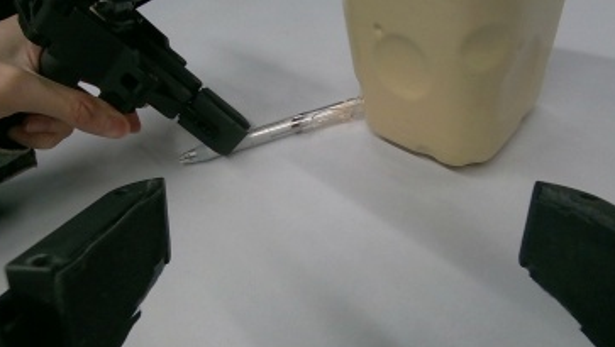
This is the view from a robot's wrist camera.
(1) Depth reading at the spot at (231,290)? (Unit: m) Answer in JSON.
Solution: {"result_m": 0.185}
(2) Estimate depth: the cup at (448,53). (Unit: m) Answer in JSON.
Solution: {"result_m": 0.146}
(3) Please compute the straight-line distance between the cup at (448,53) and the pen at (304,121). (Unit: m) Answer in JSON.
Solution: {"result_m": 0.119}
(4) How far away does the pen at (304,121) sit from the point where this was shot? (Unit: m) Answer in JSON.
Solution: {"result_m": 0.249}
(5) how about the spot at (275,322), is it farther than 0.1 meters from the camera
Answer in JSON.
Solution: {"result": true}
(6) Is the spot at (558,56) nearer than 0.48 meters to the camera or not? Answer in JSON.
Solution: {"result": true}
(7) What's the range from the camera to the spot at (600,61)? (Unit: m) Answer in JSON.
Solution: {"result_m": 0.219}
